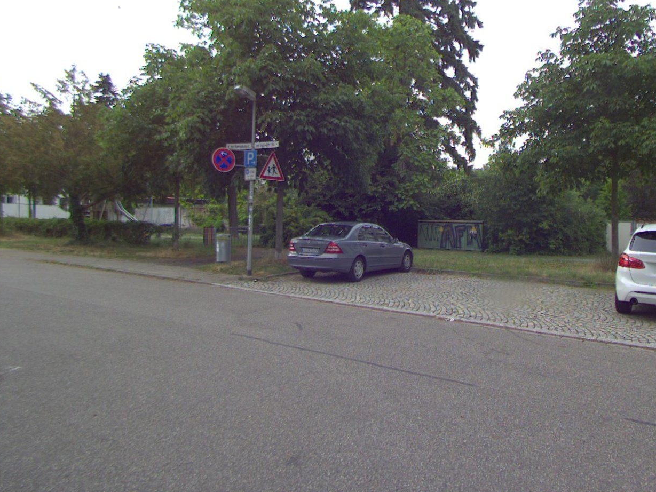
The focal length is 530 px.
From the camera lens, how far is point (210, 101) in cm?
1406

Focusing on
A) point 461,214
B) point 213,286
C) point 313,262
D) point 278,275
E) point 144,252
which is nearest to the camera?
point 213,286

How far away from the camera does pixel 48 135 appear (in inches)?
851

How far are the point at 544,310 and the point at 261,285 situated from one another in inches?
238

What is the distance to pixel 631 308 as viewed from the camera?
30.1 ft

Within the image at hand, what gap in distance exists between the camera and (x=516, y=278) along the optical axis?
12.9m

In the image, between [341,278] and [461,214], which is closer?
[341,278]

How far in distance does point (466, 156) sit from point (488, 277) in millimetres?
29083

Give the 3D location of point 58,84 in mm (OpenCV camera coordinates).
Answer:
(-10669, -6223, 21488)

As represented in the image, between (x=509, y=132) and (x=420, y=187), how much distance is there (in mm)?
9660

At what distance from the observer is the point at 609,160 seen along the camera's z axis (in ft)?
42.9

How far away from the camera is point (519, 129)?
14852 millimetres

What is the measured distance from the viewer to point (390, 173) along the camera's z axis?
25.8 meters

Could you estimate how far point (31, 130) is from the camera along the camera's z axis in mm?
18799

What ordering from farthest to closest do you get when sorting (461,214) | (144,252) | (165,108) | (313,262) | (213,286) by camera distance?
(461,214) → (144,252) → (165,108) → (313,262) → (213,286)

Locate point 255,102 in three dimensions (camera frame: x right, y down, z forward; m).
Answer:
(-2.06, -3.98, 15.16)

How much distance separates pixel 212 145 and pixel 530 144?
8.91 metres

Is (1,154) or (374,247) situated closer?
(374,247)

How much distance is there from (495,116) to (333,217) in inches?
581

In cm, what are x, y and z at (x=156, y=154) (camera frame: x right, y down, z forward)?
(-604, -312, 1892)

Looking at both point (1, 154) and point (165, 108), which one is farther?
point (1, 154)

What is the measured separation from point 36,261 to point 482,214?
673 inches

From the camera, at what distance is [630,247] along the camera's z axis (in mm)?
8547
